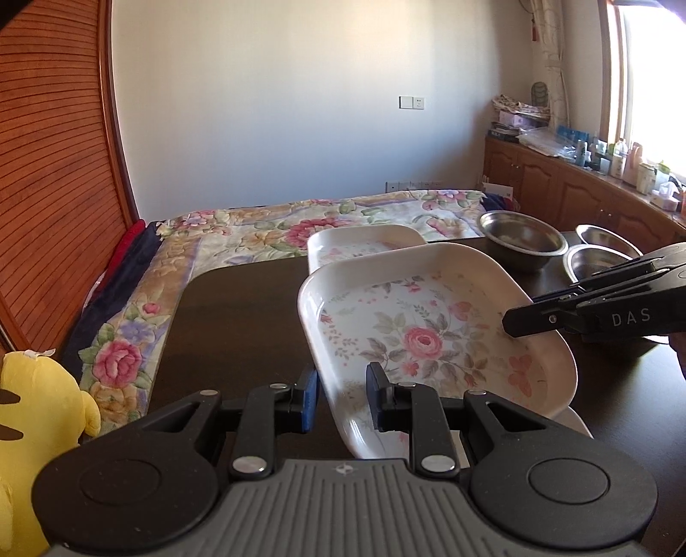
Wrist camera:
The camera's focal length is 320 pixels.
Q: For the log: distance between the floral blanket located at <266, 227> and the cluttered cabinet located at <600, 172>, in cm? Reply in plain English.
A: About 171.2 cm.
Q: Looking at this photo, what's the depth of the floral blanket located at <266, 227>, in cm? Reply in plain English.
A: I'd estimate 114.3 cm.
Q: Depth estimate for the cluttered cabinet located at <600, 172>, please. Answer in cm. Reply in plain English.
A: 119.9 cm or so.
